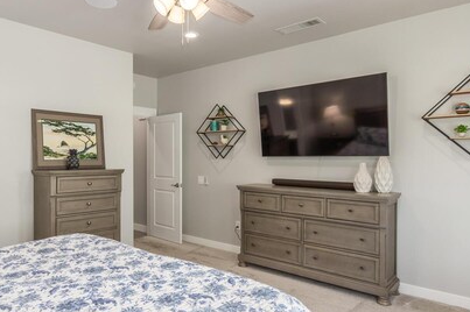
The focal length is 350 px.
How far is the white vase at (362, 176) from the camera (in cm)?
335.9
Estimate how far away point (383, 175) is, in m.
3.29
